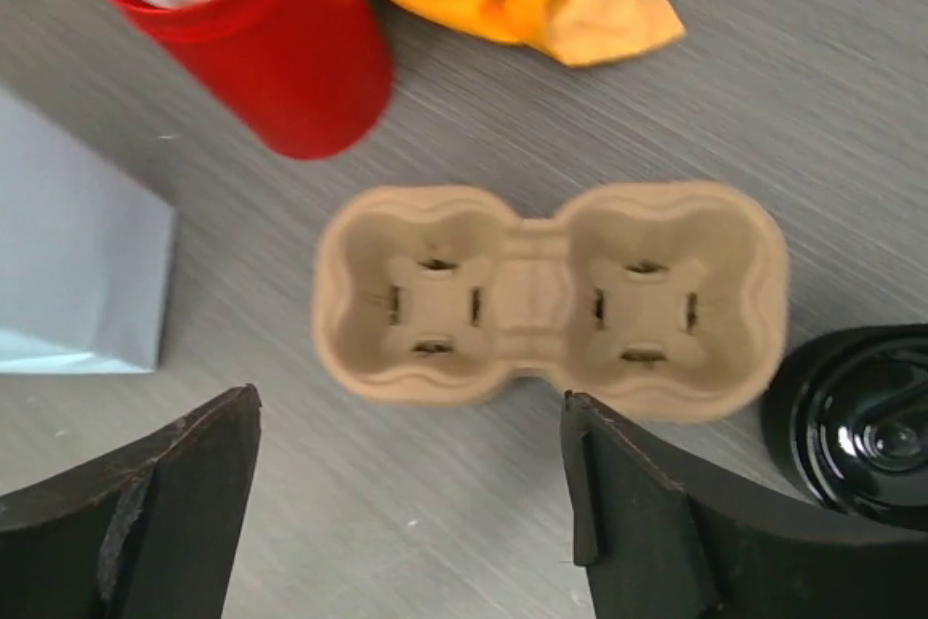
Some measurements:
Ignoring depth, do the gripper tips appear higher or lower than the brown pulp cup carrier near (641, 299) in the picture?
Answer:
lower
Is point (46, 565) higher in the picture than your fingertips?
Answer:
no
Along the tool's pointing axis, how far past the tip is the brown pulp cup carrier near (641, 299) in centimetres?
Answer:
13.4 cm
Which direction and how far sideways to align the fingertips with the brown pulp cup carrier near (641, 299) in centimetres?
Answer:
right by 11.6 cm
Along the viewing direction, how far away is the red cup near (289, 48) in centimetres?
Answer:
30.3 cm
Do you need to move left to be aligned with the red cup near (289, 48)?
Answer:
yes
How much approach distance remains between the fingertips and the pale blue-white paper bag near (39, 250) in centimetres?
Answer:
14.3 cm
